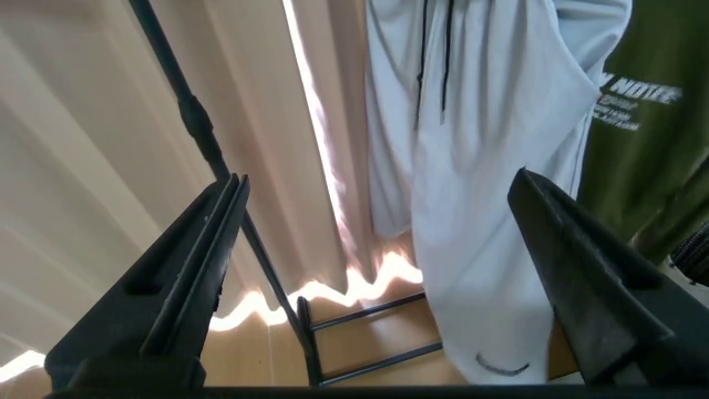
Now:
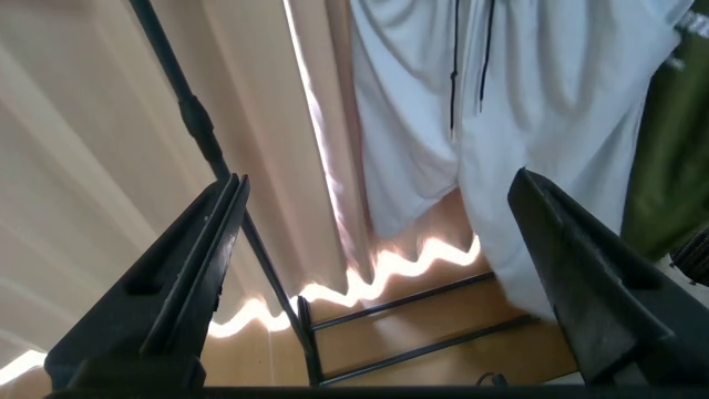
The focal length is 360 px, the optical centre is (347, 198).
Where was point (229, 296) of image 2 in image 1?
[229, 290]
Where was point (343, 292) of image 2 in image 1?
[343, 291]
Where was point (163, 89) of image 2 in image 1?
[164, 88]
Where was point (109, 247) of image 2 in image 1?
[109, 245]
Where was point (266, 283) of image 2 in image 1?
[265, 281]
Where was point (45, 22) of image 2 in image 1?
[46, 21]
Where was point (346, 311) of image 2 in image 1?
[345, 311]
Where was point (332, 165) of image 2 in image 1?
[335, 165]
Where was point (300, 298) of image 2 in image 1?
[300, 297]
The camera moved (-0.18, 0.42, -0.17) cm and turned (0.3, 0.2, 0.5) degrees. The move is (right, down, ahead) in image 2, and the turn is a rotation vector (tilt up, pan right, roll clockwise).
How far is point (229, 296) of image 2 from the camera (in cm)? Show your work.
Same point in image 1: (229, 290)
Lens distortion: small
With the camera's turn undone = (229, 290) rotated by (-0.3, -0.2, -0.5) degrees = (228, 293)
Shift in y = 293 - 296 = -3 px, too small to triangulate
Depth by eye ~ 104.8 cm
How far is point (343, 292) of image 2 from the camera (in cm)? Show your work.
Same point in image 1: (343, 291)
Lens distortion: small
With the camera's turn undone = (343, 291) rotated by (-0.3, -0.2, -0.5) degrees = (343, 293)
Shift in y = 293 - 292 = 1 px, too small to triangulate
Depth by eye ~ 108.9 cm
